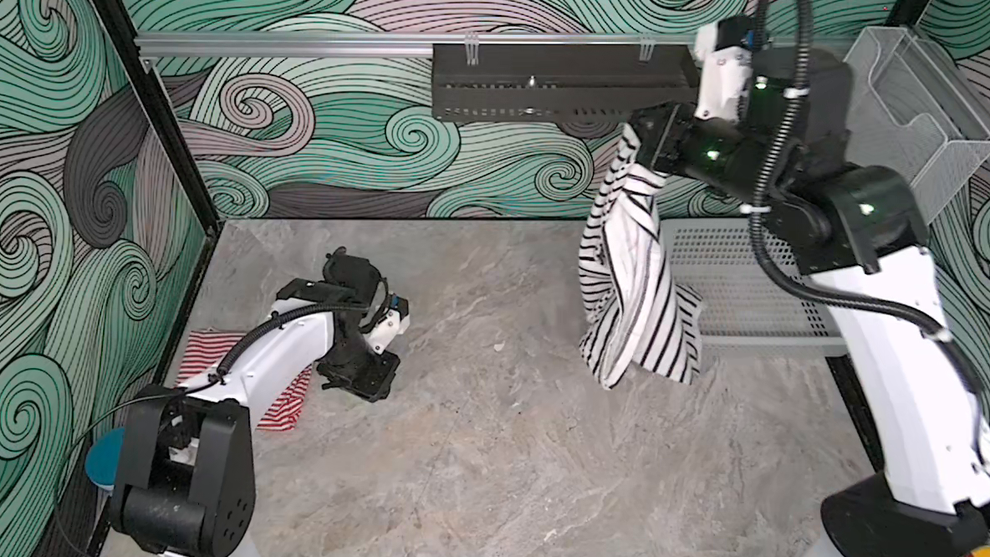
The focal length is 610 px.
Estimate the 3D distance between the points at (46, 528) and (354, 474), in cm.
40.0
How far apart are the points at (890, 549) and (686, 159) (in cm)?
34.3
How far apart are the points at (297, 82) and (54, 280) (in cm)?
48.2
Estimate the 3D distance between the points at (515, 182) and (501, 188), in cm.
3.1
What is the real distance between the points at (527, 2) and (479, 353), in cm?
56.6
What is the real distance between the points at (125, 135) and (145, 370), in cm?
39.6
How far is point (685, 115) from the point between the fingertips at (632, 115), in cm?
10.6
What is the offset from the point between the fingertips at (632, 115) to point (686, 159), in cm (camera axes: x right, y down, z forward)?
2.4, 6.3, -9.4
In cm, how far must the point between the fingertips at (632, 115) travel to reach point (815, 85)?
23.9
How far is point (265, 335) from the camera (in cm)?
57.8
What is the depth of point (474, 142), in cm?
112.7
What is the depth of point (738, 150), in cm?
50.6
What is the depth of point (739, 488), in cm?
88.5
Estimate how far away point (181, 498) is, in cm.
46.9
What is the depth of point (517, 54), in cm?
96.0
